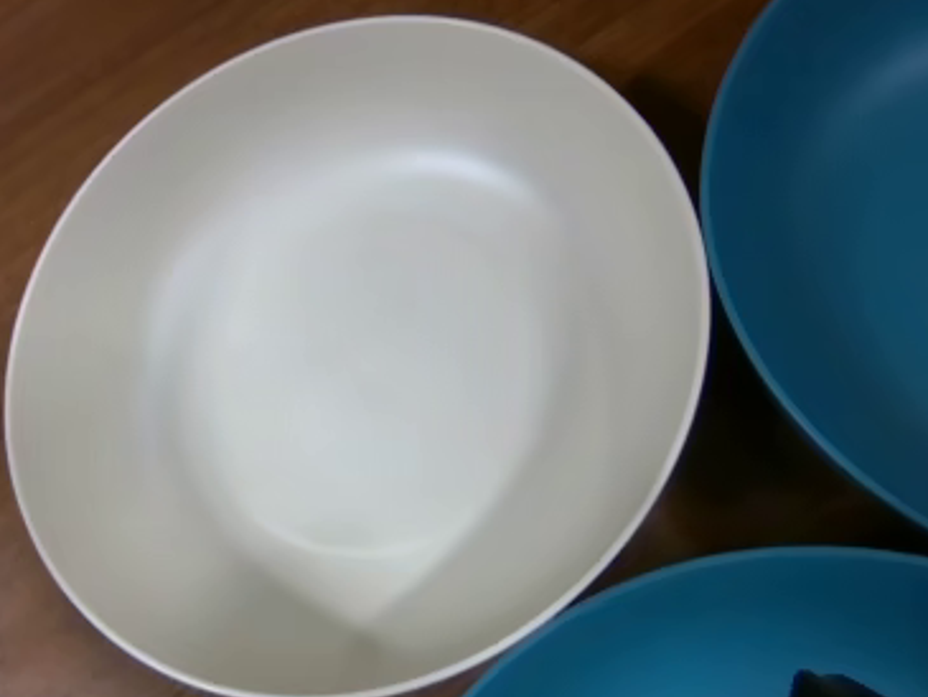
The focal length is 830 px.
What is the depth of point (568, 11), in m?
0.302
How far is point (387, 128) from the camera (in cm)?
28.3
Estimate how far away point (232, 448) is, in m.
0.274
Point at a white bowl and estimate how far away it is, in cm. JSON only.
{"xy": [362, 324], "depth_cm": 27.7}
